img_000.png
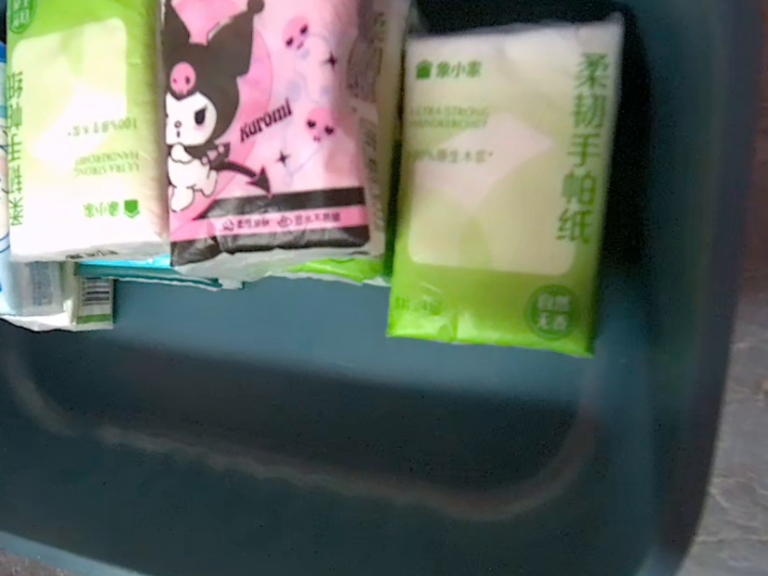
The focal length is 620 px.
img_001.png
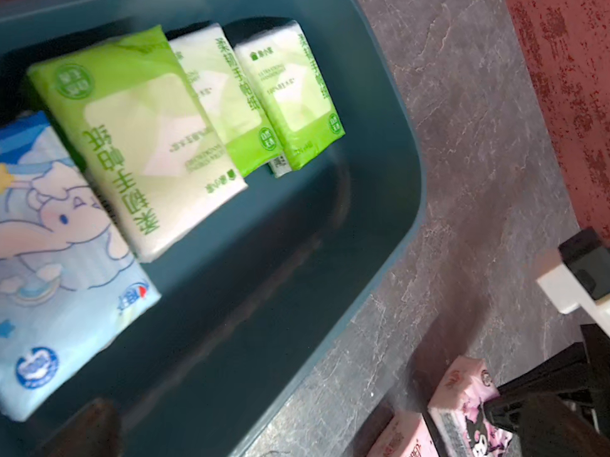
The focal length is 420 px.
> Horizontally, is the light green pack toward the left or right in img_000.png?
right
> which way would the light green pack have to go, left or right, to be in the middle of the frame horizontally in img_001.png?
right
